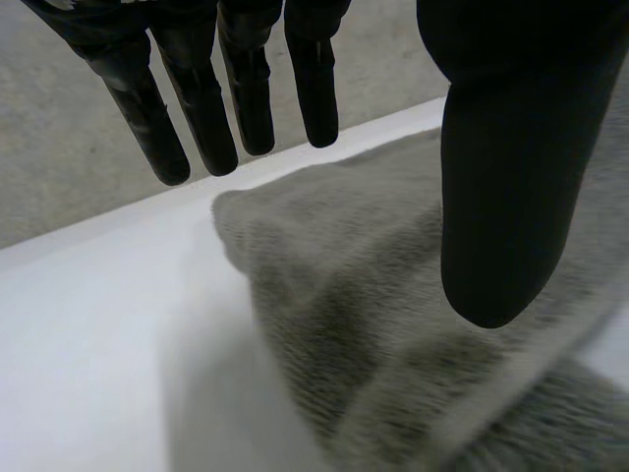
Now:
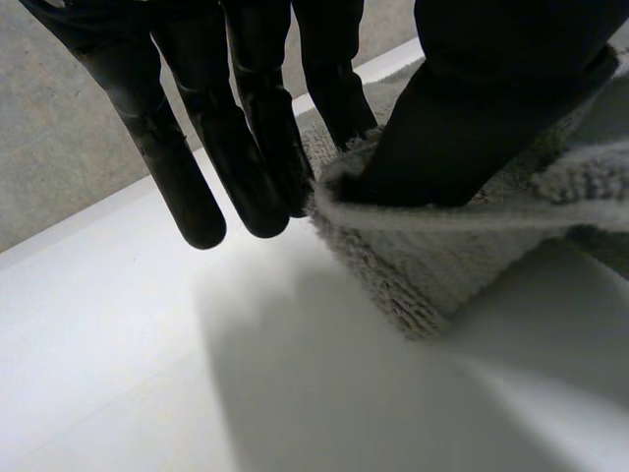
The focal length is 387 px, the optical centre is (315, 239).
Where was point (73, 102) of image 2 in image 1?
[42, 133]
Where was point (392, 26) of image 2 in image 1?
[365, 103]
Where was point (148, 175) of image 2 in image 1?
[109, 212]
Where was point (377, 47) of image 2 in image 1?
[350, 120]
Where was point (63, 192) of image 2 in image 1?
[15, 218]
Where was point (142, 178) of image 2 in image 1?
[102, 214]
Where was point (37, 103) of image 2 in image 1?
[4, 129]
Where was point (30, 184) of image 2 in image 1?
out of view
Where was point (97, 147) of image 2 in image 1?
[60, 179]
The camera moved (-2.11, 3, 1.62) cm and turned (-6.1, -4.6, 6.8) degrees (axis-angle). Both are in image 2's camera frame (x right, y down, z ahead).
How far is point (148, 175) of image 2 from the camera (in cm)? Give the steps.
Match in image 1: (109, 212)
Lens distortion: small
With the camera's turn undone = (109, 212) rotated by (6.1, 4.6, -6.8) degrees = (141, 194)
Disparity in y = 194 - 175 = 19 px
Pixels from centre = 194 - 239 = -45 px
Depth = (focal length * move down - pixels from centre * move ahead) / disparity = (387 * 3 - (-45) * 1.62) / 19 = (1161 - (-72.9)) / 19 = 1233.9 / 19 = 64.9 cm
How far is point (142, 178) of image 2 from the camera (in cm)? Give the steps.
Match in image 1: (102, 214)
Lens distortion: small
With the camera's turn undone = (102, 214) rotated by (6.1, 4.6, -6.8) degrees = (135, 197)
Disparity in y = 197 - 178 = 19 px
Pixels from centre = 197 - 239 = -42 px
Depth = (focal length * move down - pixels from centre * move ahead) / disparity = (387 * 3 - (-42) * 1.62) / 19 = (1161 - (-68.04)) / 19 = 1229.04 / 19 = 64.7 cm
